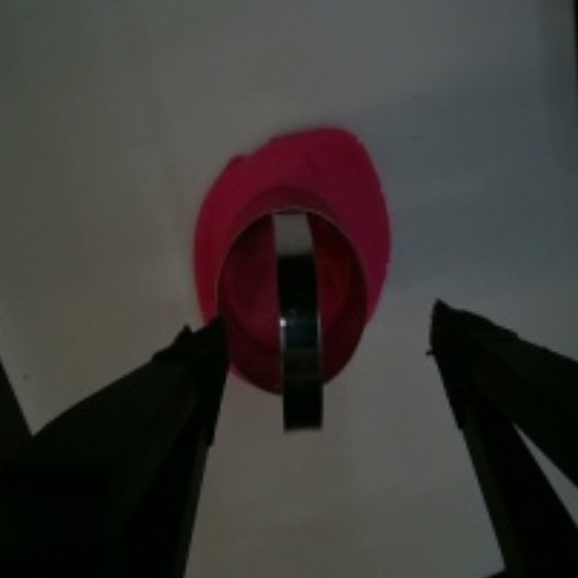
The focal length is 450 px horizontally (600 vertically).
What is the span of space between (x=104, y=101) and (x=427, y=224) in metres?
0.167

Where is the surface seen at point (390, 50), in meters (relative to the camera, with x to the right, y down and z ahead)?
(0.050, -0.088, 0.218)

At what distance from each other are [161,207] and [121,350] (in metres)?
0.059

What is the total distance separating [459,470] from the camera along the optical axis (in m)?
0.267

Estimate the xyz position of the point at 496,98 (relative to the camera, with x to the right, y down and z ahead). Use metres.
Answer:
(0.108, -0.074, 0.228)

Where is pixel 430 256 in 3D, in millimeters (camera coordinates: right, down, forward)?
(77, -13, 240)

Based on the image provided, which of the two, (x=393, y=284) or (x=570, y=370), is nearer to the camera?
(x=570, y=370)

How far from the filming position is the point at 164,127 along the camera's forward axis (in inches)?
8.37

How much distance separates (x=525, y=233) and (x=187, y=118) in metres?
0.185

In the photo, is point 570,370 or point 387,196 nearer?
point 570,370

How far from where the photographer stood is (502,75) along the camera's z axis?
22.6cm

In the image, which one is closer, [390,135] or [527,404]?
[527,404]

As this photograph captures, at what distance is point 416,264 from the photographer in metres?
0.240

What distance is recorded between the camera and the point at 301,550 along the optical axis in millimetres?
265

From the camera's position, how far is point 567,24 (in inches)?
8.82

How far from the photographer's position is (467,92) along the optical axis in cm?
22.6

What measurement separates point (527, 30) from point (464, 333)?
168 mm

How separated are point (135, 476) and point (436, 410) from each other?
21.1 cm

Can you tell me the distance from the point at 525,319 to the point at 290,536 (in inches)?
6.53

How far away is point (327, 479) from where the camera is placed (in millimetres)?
258

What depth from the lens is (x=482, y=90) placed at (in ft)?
0.743
